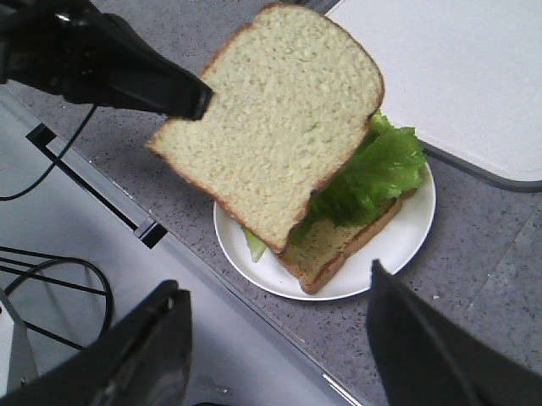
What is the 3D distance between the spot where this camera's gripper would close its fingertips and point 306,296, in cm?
20.0

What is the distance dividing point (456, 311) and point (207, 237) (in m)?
0.209

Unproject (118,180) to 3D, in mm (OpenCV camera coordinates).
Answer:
(-159, -13, 443)

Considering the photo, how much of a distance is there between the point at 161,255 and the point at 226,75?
1272 millimetres

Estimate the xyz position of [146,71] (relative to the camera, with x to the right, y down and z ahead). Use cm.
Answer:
(-7.4, -7.5, 25.7)

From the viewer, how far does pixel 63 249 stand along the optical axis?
5.134 ft

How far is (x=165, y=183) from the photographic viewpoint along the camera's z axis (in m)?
0.425

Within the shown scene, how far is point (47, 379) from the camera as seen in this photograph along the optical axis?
0.228ft

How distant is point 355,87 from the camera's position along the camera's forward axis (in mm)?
254

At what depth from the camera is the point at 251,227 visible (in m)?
0.251

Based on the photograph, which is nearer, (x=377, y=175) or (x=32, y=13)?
(x=32, y=13)

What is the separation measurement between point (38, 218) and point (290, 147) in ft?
5.619

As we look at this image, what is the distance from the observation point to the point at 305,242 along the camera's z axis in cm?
32.5

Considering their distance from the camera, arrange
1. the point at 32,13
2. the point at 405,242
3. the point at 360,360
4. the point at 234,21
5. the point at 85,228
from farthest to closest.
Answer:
the point at 85,228 > the point at 234,21 > the point at 405,242 > the point at 360,360 > the point at 32,13

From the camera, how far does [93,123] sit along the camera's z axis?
0.505 m

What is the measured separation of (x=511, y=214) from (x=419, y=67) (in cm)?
17.5

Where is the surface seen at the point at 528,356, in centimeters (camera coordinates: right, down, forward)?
(16.6, 10.4, 26.8)

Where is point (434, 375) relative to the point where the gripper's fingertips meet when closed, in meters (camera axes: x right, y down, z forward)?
(0.026, 0.000, -0.044)

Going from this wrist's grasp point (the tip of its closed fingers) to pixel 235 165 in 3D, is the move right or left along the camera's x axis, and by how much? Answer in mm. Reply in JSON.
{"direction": "left", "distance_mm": 23}

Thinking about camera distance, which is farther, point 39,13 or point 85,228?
point 85,228

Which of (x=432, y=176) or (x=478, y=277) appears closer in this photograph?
(x=478, y=277)

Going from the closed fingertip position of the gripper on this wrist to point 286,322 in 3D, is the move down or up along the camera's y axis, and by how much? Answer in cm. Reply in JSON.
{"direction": "down", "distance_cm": 6.6}

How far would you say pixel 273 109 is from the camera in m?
0.256

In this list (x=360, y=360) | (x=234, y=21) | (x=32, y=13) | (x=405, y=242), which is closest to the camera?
(x=32, y=13)

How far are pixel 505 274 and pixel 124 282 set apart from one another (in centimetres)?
132.7

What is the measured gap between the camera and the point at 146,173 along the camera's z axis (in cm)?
43.9
